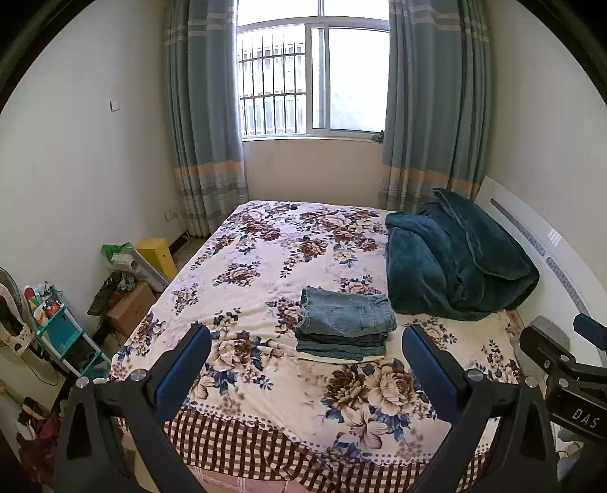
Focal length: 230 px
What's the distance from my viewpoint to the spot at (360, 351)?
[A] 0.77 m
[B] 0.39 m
A
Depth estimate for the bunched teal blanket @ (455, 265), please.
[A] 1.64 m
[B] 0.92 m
B
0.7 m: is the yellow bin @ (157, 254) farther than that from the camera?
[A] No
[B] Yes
B
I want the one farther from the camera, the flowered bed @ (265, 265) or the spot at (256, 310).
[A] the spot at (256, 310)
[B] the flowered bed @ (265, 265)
B
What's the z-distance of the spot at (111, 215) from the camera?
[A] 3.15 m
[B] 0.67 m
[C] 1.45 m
C
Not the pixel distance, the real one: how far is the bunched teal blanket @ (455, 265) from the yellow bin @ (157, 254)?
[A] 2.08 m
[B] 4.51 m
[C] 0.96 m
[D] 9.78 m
A
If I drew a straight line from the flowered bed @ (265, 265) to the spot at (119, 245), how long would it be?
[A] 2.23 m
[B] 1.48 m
B
